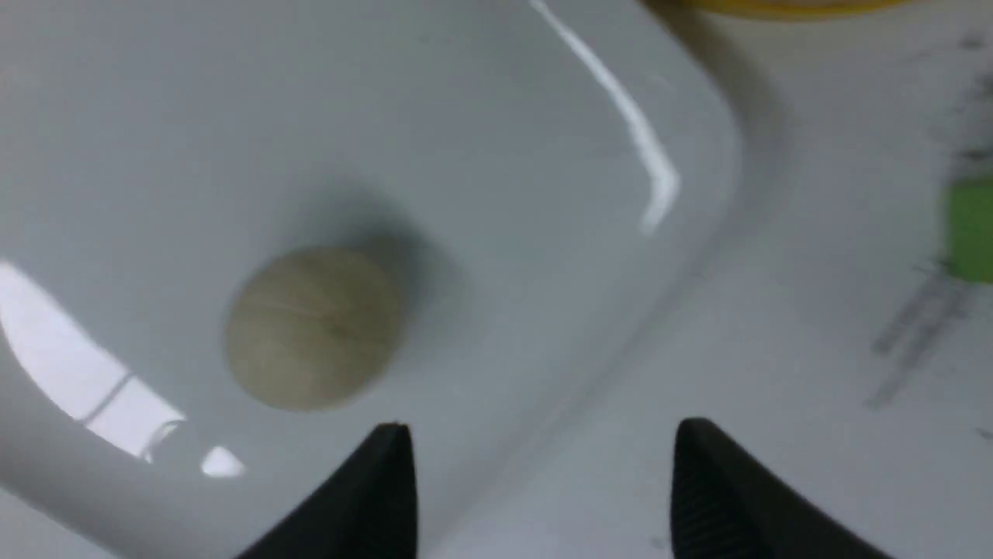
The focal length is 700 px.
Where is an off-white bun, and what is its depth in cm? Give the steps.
Location: (315, 313)
Edge pixels: (226, 329), (398, 329)
Apparent size = 398 - 226 = 172 px
Physical size ≈ 5.1 cm
Distance = focal length · physical size / apparent size = 700 · 5.1 / 172 = 20.8 cm
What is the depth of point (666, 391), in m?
0.25
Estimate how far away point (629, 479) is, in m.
0.26
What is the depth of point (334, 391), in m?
0.21
